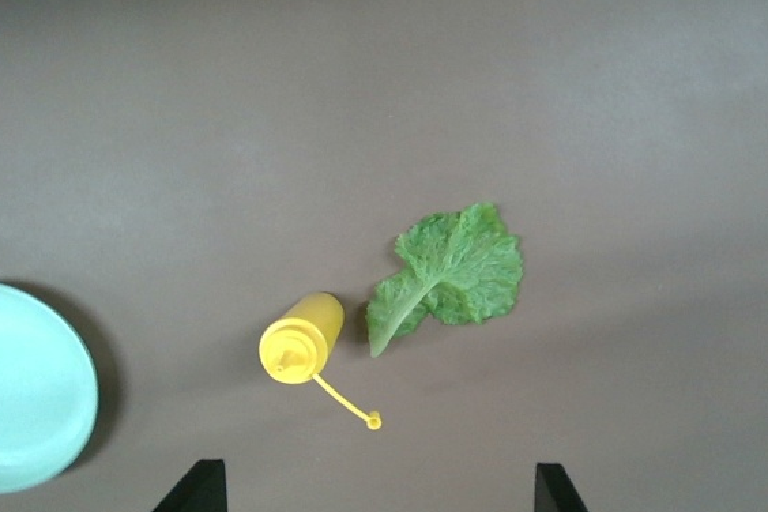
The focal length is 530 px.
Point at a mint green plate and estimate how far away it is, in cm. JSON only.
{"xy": [40, 391], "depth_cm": 49.3}
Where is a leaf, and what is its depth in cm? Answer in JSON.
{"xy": [460, 275], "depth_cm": 48.7}
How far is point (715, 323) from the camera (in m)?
0.53
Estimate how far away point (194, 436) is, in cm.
51.5
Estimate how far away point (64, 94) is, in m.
0.47
